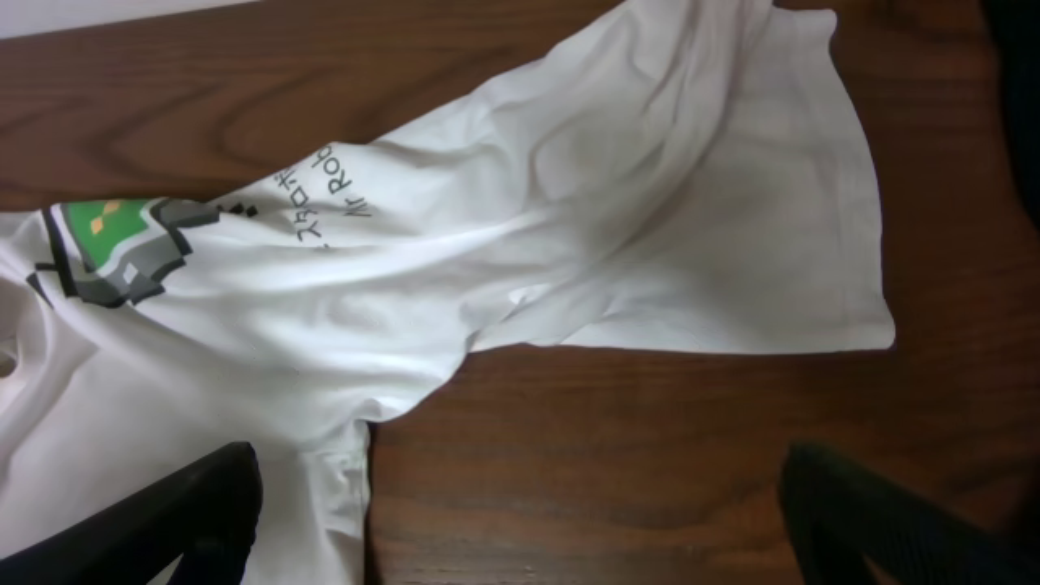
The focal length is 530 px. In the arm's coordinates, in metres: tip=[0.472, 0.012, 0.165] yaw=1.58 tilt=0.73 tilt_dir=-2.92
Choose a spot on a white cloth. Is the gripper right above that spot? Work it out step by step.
White cloth: at (623, 203)
Where the gripper would land: (580, 459)
Error right in the picture ≈ 0.027 m
Error up in the picture ≈ 0.133 m
Picture right, in the arm's axes = (cos(yaw), sin(yaw)) = (cos(1.58), sin(1.58)) = (-0.009, 1.000)
Picture up, in the arm's axes = (-sin(yaw), cos(yaw)) = (-1.000, -0.009)
Move = error right × picture right + error up × picture up = 0.027 × (-0.009, 1.000) + 0.133 × (-1.000, -0.009) = (-0.133, 0.026) m
Goal = tip + move = (0.472, 0.012) + (-0.133, 0.026) = (0.339, 0.038) m
Distance to move = √((-0.133)² + 0.026²) = 0.136 m
Lined up (within 0.02 m)? 0.136 ≥ 0.02, so no
